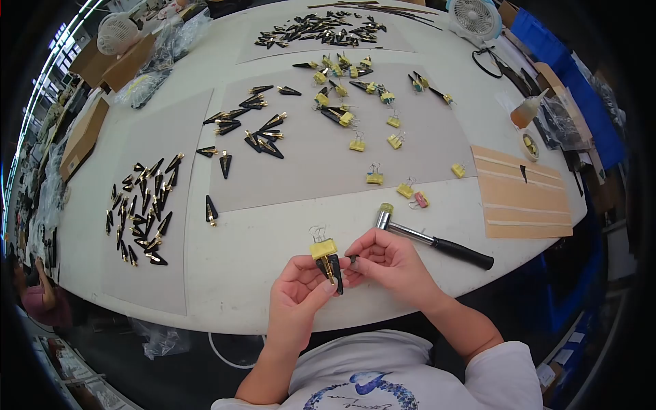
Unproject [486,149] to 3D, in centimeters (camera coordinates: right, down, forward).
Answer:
(38.0, -13.2, 36.5)

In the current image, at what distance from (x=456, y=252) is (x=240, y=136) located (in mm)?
458

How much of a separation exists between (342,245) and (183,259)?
284mm

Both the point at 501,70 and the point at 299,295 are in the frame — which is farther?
the point at 501,70

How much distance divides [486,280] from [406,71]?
52.8 centimetres

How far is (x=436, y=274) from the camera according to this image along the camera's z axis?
0.967 feet

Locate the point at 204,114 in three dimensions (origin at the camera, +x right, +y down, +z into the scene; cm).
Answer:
(-29.1, -22.6, 42.2)

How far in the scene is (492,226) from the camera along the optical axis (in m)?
0.309

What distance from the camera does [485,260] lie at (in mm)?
283

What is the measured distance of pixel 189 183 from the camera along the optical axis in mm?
363

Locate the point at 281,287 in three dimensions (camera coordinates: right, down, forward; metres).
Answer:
(-0.048, 0.094, 0.230)

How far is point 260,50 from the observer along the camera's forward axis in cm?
49.2

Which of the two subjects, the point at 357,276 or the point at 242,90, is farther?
the point at 242,90

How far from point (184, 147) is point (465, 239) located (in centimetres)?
61.1

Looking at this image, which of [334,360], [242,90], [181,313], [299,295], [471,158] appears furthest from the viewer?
[242,90]

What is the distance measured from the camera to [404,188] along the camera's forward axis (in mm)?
332

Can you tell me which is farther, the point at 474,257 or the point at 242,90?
the point at 242,90

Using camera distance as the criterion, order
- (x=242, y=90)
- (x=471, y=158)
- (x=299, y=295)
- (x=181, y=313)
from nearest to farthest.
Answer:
1. (x=299, y=295)
2. (x=181, y=313)
3. (x=471, y=158)
4. (x=242, y=90)

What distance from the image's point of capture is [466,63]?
18.59 inches

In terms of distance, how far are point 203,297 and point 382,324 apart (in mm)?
360

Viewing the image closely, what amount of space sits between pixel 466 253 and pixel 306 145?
0.344 metres

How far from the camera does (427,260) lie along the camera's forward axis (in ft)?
0.990

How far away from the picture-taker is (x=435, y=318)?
0.234m
